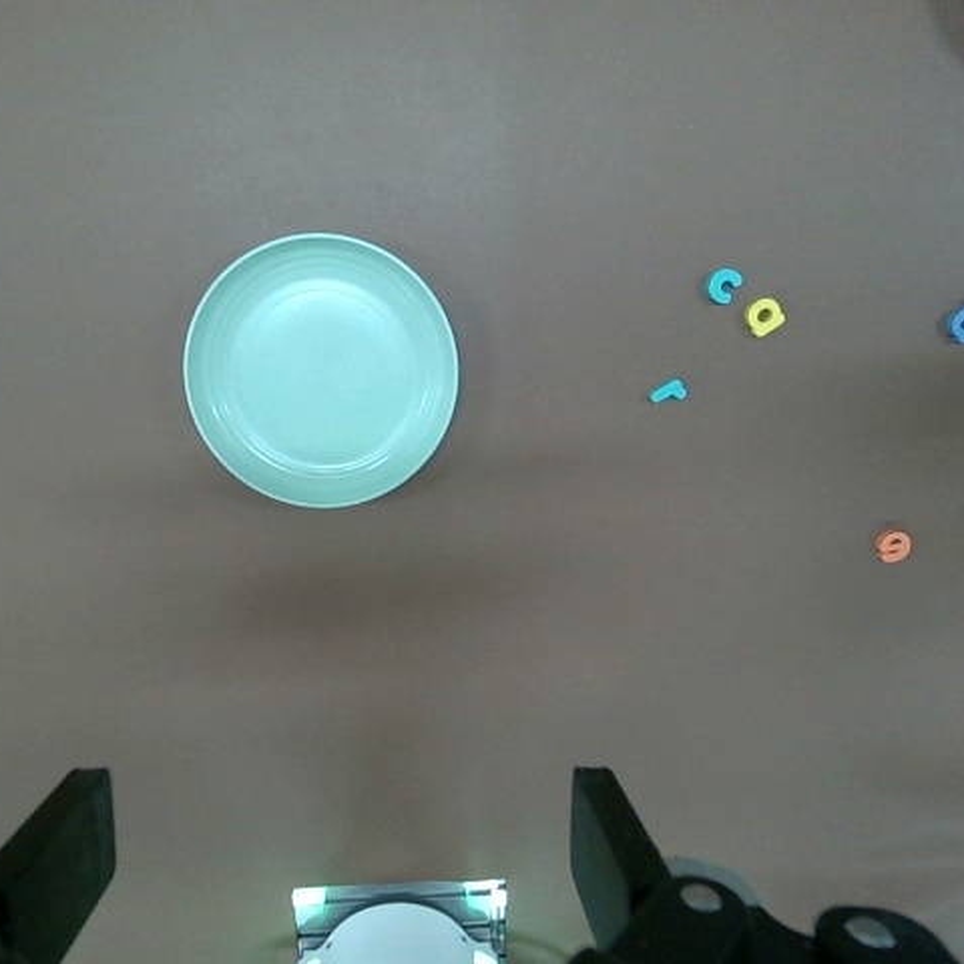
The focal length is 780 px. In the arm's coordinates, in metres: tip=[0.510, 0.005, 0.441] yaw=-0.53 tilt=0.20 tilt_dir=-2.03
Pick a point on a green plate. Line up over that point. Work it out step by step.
Green plate: at (322, 360)
Spot straight below the gripper: (370, 406)
Offset right in the picture: about -0.035 m
Offset up in the picture: about 0.034 m
Picture right, in the arm's axes = (cos(yaw), sin(yaw)) = (cos(-0.53), sin(-0.53)) = (0.863, -0.506)
Picture up, in the arm's axes = (-sin(yaw), cos(yaw)) = (0.506, 0.863)
Move = offset right * picture right + offset up * picture up = -0.035 * (0.863, -0.506) + 0.034 * (0.506, 0.863) = (-0.013, 0.047) m
Goal = tip + move = (0.510, 0.005) + (-0.013, 0.047) = (0.497, 0.052) m
Length of the move = sqrt((-0.013)^2 + 0.047^2) = 0.049 m
Lined up before moving (within 0.02 m)? 0.049 >= 0.02, so no
